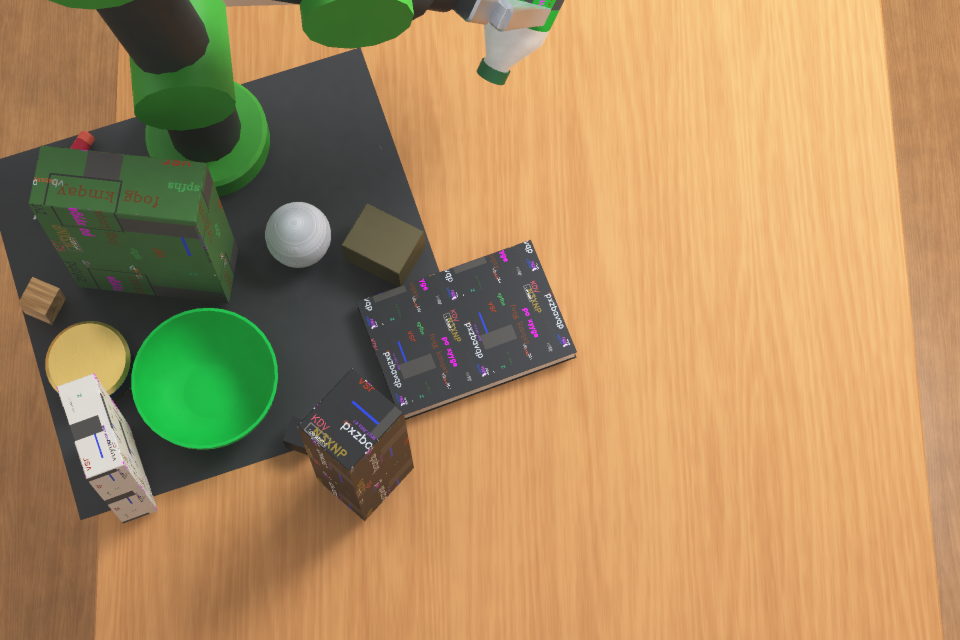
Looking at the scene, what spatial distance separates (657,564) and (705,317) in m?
0.259

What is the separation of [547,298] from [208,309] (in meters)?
0.339

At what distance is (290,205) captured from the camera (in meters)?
2.000

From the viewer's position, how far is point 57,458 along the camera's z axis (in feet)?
9.130

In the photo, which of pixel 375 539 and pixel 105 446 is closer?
pixel 105 446

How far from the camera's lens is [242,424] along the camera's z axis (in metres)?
1.972

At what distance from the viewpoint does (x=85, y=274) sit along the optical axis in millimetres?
1995

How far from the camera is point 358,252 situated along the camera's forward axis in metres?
1.997

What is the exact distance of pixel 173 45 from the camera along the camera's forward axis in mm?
1802

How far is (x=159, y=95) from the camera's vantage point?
184.8 cm

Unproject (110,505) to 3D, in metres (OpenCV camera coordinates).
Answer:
(-0.350, 0.176, 1.886)

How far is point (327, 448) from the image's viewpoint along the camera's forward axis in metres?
1.774

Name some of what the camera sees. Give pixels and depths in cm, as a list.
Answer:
- box (135, 223): 183.7 cm

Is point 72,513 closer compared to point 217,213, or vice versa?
point 217,213

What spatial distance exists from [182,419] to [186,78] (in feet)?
1.160

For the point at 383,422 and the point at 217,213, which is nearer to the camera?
the point at 383,422

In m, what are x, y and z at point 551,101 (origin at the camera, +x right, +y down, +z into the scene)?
(0.075, -0.230, 2.096)

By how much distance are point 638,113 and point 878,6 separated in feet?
0.941
